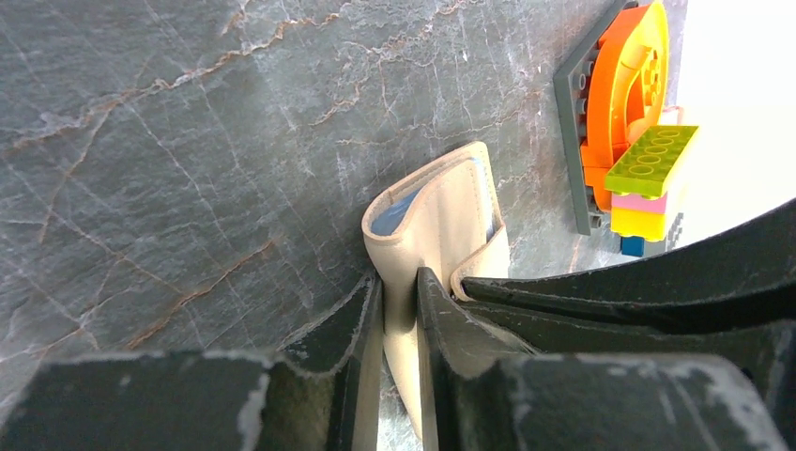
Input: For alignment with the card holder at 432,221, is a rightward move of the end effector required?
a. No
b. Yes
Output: b
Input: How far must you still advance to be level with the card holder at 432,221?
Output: 1.5 centimeters
